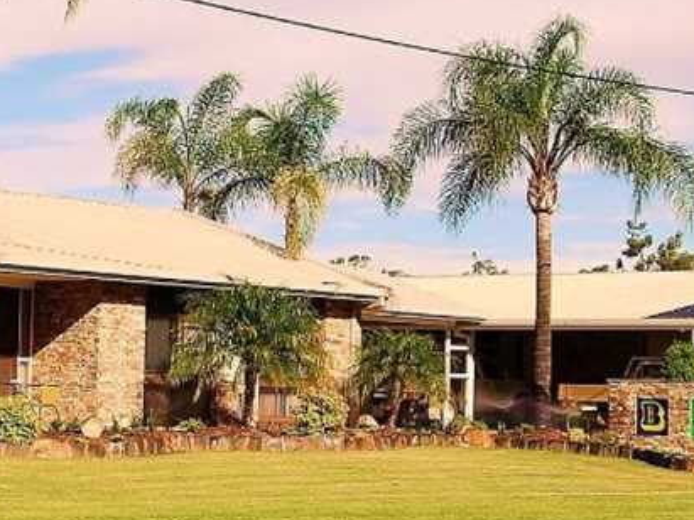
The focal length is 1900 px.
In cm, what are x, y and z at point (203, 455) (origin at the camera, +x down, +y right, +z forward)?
(286, -210, 2804)

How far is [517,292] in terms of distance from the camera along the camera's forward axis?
49858 mm

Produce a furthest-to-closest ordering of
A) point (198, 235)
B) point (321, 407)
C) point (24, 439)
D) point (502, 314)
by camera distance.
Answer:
point (502, 314), point (198, 235), point (321, 407), point (24, 439)

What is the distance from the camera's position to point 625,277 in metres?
50.4

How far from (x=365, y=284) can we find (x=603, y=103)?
19.4ft

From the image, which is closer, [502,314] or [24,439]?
[24,439]

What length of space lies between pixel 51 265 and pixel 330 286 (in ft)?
24.3

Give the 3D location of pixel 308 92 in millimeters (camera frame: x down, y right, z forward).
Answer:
(-3742, -865, 42293)

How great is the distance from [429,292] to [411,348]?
953 centimetres

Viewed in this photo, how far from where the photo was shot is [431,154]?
127 ft

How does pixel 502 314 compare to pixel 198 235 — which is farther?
pixel 502 314

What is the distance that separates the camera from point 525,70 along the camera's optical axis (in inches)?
1470

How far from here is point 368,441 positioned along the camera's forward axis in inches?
1231

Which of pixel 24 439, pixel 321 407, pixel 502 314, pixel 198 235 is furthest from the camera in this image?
pixel 502 314

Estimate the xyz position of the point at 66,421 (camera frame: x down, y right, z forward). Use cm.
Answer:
(258, -449, 3065)

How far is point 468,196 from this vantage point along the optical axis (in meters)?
38.3

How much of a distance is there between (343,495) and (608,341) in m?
23.7

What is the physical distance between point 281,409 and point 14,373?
211 inches

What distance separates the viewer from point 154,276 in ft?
104

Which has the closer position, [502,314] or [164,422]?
[164,422]

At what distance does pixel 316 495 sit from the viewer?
899 inches

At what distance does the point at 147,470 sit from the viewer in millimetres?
25092

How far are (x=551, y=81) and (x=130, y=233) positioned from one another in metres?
8.71
